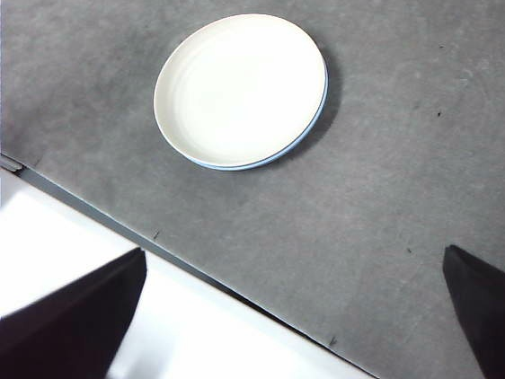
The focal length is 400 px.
Fingertips: closer than 26 cm to the white plate at (240, 93)? Yes or no? Answer: no
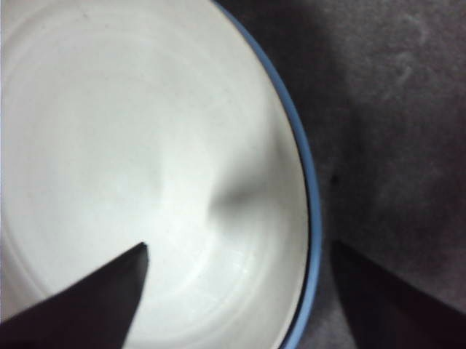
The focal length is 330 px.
Fingertips: closer than 10 cm to the white plate at (146, 130)? Yes or no? Answer: yes
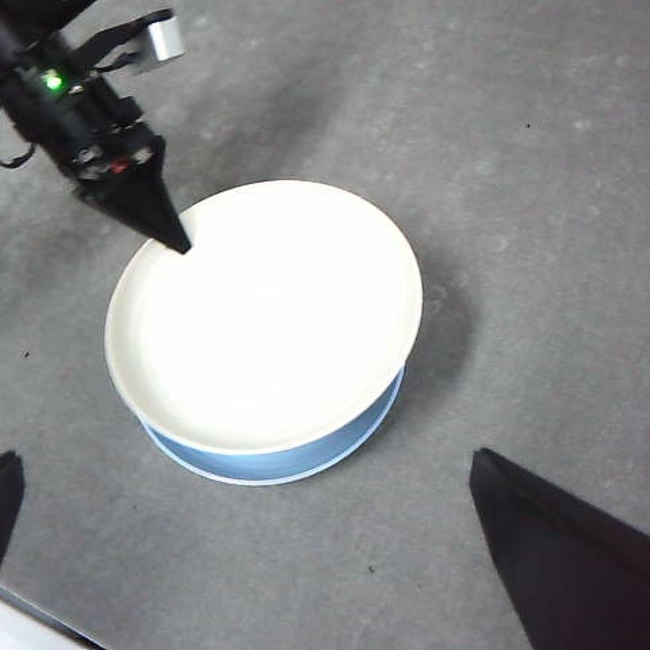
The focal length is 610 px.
Fingertips: closer than 10 cm to the blue plate at (287, 466)? Yes or no? Answer: no
